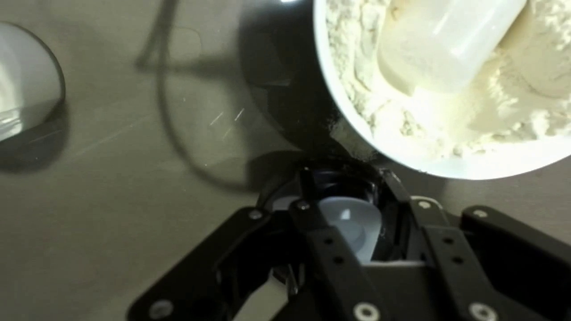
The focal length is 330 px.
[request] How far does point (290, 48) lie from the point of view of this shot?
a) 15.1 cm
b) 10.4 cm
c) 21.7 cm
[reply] c
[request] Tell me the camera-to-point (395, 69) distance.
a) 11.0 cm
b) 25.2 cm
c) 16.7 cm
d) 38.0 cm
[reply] c
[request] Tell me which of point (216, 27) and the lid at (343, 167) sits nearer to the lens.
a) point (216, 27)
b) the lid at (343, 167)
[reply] b
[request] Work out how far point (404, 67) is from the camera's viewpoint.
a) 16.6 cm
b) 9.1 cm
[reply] a
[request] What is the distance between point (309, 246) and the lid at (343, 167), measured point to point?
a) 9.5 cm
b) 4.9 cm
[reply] a
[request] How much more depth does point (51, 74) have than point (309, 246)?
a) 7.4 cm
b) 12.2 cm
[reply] b
